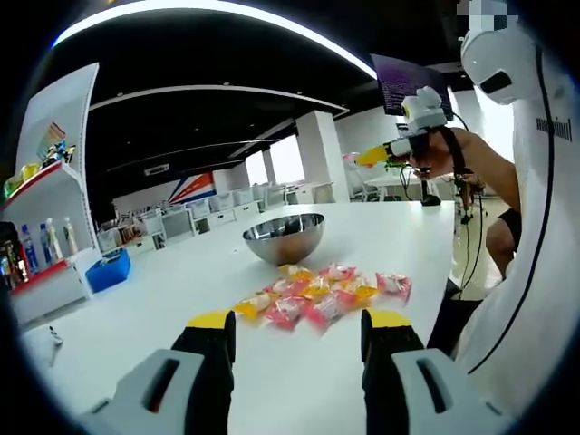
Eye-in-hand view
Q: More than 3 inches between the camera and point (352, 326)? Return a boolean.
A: true
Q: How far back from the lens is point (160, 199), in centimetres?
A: 531.9 centimetres
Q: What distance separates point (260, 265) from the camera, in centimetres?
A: 47.5 centimetres
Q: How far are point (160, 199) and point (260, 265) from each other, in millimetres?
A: 6717 millimetres
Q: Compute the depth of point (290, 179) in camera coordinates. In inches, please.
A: 211.3 inches
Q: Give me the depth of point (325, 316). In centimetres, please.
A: 22.7 centimetres
